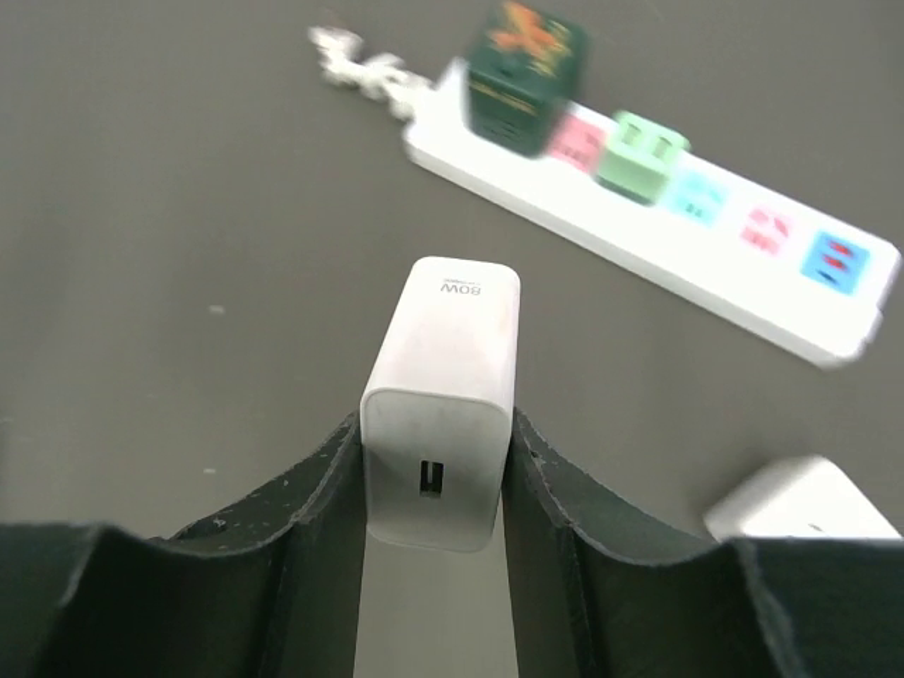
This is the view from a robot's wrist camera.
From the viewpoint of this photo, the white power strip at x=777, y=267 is 0.320 metres away.
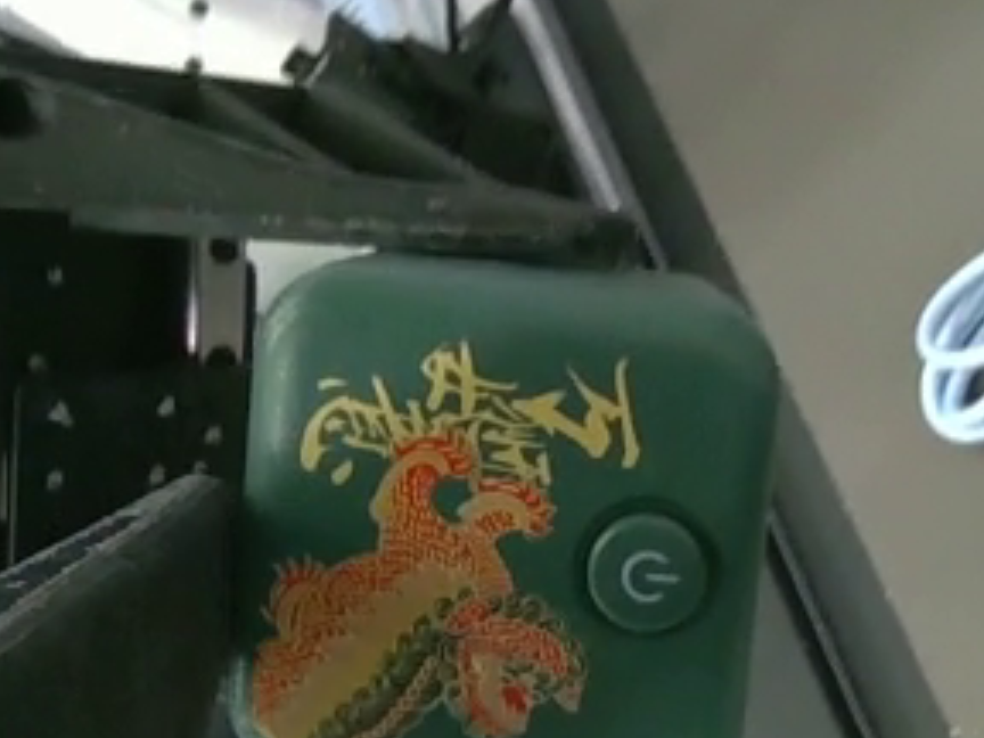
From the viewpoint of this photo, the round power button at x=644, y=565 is 0.141 metres away.
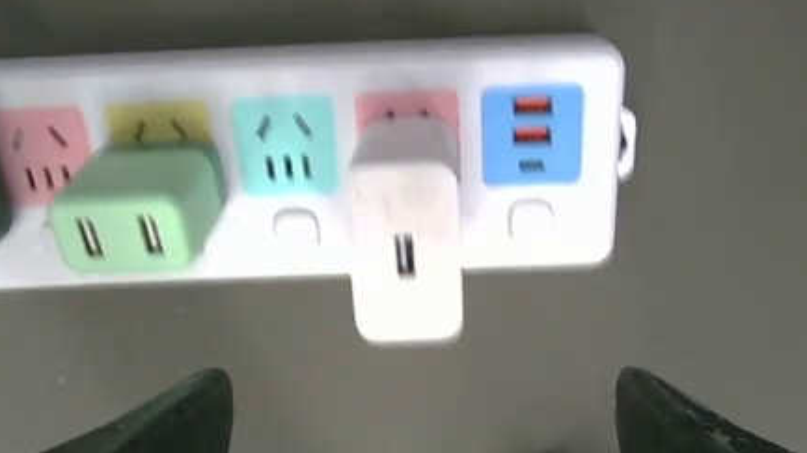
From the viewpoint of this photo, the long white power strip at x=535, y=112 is 0.248 metres away.
